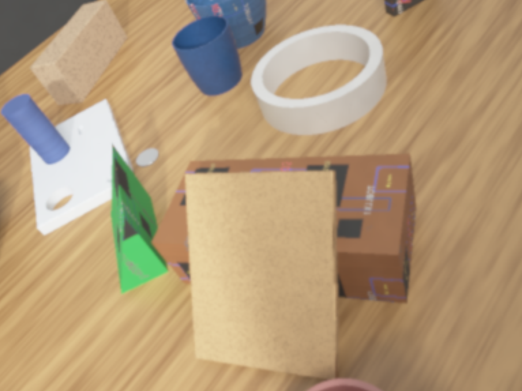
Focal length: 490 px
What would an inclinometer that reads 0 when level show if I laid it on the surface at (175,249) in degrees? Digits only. 88
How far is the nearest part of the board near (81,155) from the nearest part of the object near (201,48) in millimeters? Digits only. 73
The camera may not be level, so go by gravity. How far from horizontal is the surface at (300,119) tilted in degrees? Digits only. 90
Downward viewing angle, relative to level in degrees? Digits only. 44
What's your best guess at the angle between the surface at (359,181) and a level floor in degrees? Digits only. 0
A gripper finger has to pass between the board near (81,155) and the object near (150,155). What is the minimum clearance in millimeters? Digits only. 4
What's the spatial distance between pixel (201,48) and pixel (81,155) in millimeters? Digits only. 128
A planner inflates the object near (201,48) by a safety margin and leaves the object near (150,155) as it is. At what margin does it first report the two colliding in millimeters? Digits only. 65
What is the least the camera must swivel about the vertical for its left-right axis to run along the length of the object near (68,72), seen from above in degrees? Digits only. 75
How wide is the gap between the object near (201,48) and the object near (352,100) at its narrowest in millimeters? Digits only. 27
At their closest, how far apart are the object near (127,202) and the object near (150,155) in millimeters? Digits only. 35
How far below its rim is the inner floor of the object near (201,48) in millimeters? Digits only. 44
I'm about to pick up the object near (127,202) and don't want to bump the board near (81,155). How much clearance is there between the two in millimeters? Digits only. 19
